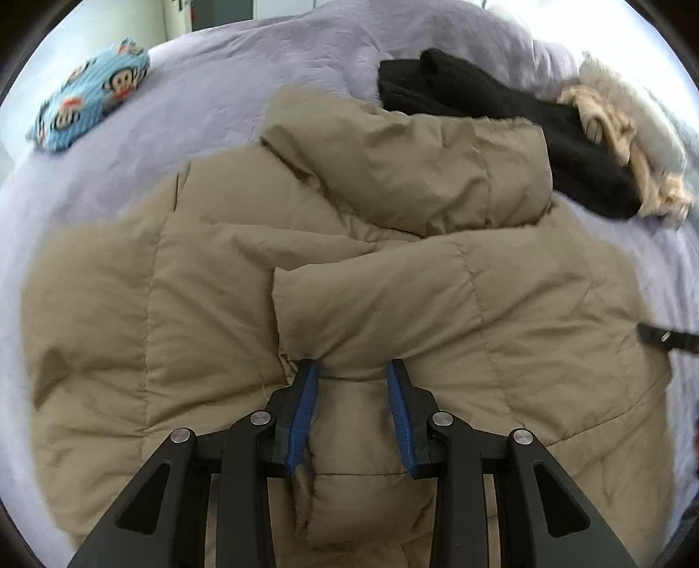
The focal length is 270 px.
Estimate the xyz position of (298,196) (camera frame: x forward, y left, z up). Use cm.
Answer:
(13.4, 2.9, 5.4)

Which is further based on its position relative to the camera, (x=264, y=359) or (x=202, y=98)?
(x=202, y=98)

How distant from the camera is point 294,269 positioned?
11.3 centimetres

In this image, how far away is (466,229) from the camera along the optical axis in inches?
6.12

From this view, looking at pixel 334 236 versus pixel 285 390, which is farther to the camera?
pixel 334 236

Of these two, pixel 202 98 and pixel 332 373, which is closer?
pixel 332 373

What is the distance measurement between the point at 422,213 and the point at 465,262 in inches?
1.79

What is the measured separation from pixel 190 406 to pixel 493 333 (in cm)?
13.1

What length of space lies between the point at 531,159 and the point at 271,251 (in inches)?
8.16

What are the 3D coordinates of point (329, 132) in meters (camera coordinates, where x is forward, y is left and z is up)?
(0.134, 0.013, 0.095)

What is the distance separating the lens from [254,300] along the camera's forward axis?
105 mm

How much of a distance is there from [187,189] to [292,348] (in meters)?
0.104

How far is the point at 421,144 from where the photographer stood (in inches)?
5.60

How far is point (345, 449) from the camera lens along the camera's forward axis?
0.091m

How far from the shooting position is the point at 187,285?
95mm

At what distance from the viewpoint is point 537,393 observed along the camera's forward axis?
97 millimetres

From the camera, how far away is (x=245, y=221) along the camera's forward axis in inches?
4.59

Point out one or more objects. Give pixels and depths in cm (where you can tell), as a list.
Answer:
- khaki puffer jacket (175, 306): 9.1 cm
- monkey-print pillow (89, 94)
- black garment (504, 102): 25.1 cm
- lilac bed (244, 65)
